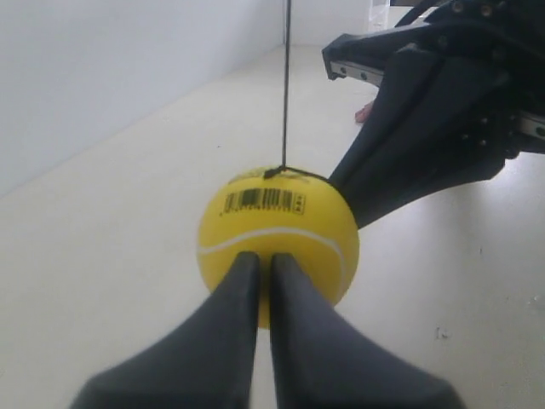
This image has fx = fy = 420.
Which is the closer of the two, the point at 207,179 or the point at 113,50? point at 207,179
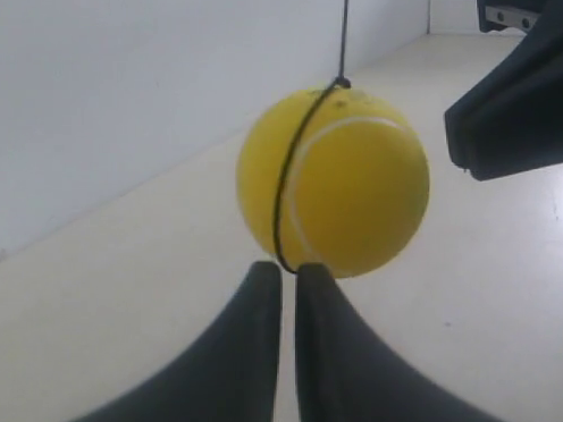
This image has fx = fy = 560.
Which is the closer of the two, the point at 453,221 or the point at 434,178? point at 453,221
